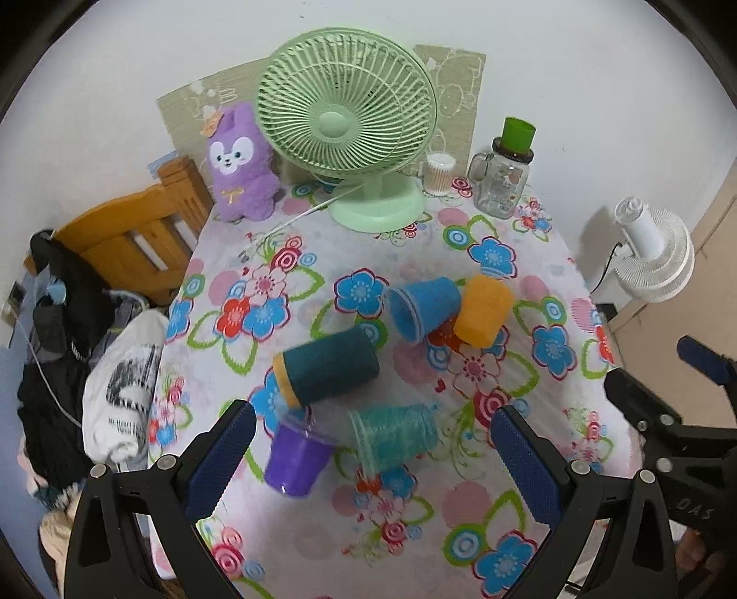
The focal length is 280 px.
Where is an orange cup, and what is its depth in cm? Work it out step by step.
Position in the image: (484, 311)
Edge pixels: (469, 345), (495, 278)
Apparent size = sqrt((495 - 469)^2 + (345 - 278)^2) = 72 px
True size ≈ 8.7 cm
Distance from the camera = focal length * true size / apparent size = 280 * 8.7 / 72 = 33.8 cm
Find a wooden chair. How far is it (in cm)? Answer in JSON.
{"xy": [134, 235], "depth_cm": 54.9}
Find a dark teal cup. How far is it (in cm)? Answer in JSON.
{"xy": [330, 369], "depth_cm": 29.5}
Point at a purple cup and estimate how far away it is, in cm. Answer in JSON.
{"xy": [298, 461], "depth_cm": 23.9}
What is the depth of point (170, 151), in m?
0.399
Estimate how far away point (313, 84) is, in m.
0.204
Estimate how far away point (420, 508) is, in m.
0.261
